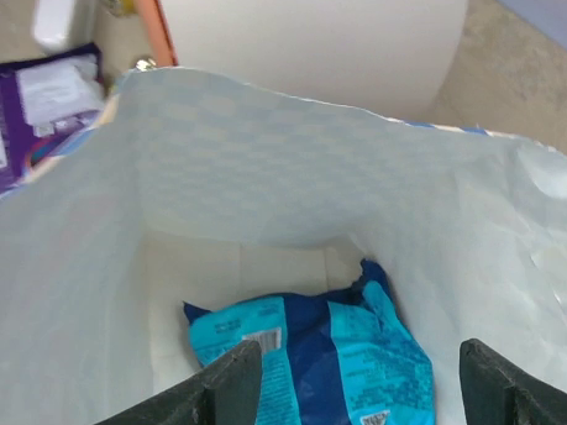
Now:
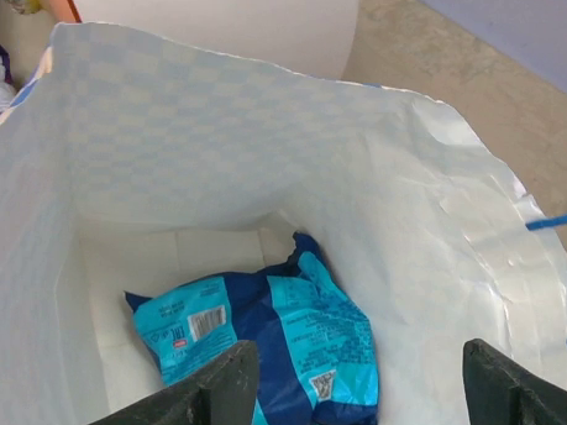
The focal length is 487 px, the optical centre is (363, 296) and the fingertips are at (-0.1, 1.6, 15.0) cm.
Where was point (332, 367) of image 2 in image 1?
[386, 407]
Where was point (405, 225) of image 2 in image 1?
[487, 273]
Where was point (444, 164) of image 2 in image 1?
[543, 216]
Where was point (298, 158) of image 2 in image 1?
[377, 189]
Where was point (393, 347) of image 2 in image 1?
[454, 397]
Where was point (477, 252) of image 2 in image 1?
out of view
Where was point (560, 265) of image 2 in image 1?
out of view
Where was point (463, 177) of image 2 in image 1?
[564, 233]
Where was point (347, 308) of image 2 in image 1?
[410, 347]
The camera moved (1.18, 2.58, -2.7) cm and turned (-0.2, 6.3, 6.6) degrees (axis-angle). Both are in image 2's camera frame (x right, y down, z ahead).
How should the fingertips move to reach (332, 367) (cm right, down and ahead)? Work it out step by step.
Match in image 1: (386, 407)
Lens distortion: small
With the camera's turn undone = (386, 407) rotated by (0.2, -6.3, -6.6) degrees = (345, 405)
Shift in y = 405 - 367 = 38 px
Pixels from centre = 405 - 296 = 109 px
Depth = (focal length * move down - pixels from centre * move ahead) / shift = (487 * 2.58 - 109 * (-2.7)) / 38 = (1256.46 - (-294.3)) / 38 = 1550.76 / 38 = 40.8 cm
Right of the camera = (x - centre x) * depth / focal length = (332 - 363) * 40.8 / 487 = -2.6 cm
Down from the camera = (y - centre y) * depth / focal length = (367 - 296) * 40.8 / 487 = 5.9 cm
From the fingertips = (right, down, depth) - fingertips = (-2.6, 5.9, 40.8) - (-0.1, 1.6, 15.0) = (-2.5, 4.3, 25.8) cm
Is that point where the fingertips would close? no
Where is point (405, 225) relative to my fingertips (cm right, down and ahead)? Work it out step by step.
Match in image 1: (487, 273)
Lens distortion: small
With the camera's turn undone = (487, 273) rotated by (0.2, -6.3, -6.6) degrees = (428, 261)
Shift in y = 261 - 225 = 36 px
Pixels from centre = 261 - 296 = -35 px
Depth = (focal length * move down - pixels from centre * move ahead) / shift = (487 * 2.58 - (-35) * (-2.7)) / 36 = (1256.46 - 94.5) / 36 = 1161.96 / 36 = 32.3 cm
Right of the camera = (x - centre x) * depth / focal length = (405 - 363) * 32.3 / 487 = 2.8 cm
Down from the camera = (y - centre y) * depth / focal length = (225 - 296) * 32.3 / 487 = -4.7 cm
From the fingertips = (right, down, depth) - fingertips = (2.8, -4.7, 32.3) - (-0.1, 1.6, 15.0) = (2.9, -6.3, 17.3) cm
Is that point where the fingertips would close? no
